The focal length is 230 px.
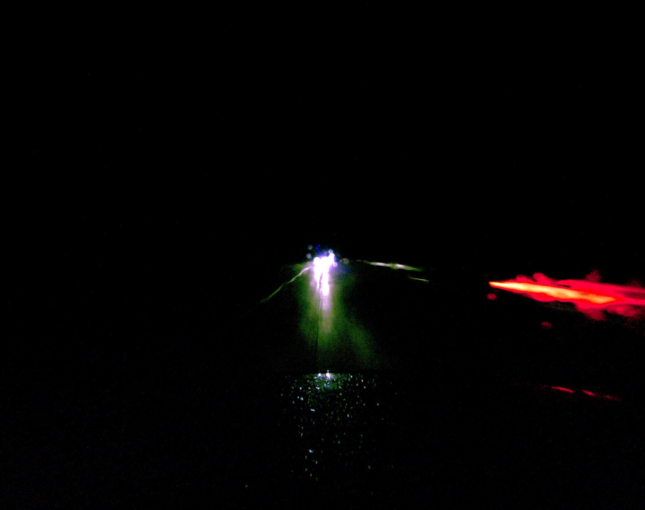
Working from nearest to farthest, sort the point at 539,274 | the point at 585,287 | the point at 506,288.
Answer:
1. the point at 585,287
2. the point at 539,274
3. the point at 506,288

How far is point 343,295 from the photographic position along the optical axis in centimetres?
948

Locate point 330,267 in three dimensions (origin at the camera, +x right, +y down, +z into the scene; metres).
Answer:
(0.94, 1.37, 32.02)

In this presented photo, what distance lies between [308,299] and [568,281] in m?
7.00

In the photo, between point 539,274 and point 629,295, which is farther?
point 539,274

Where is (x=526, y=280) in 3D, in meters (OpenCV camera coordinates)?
(3.26, 0.37, 3.64)

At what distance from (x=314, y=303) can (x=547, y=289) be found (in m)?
5.96

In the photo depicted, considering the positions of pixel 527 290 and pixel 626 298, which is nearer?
pixel 626 298

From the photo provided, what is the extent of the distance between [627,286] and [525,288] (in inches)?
42.1

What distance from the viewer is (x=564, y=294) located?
2.96 m

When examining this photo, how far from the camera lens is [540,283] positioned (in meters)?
3.39

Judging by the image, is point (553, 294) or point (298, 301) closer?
point (553, 294)

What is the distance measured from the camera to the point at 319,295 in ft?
31.2

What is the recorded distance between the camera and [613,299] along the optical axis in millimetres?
2516

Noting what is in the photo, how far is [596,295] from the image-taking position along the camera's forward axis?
2663mm

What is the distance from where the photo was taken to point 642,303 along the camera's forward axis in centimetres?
228

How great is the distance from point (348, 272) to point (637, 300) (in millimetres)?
19169

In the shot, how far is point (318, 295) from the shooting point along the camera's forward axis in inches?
368

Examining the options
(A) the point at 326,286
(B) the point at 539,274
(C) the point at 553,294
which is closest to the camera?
(C) the point at 553,294

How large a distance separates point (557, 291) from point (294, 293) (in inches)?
336

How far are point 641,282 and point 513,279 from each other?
4.15ft

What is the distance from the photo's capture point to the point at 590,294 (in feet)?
8.83

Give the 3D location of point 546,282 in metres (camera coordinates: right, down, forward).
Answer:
(3.20, 0.36, 3.25)
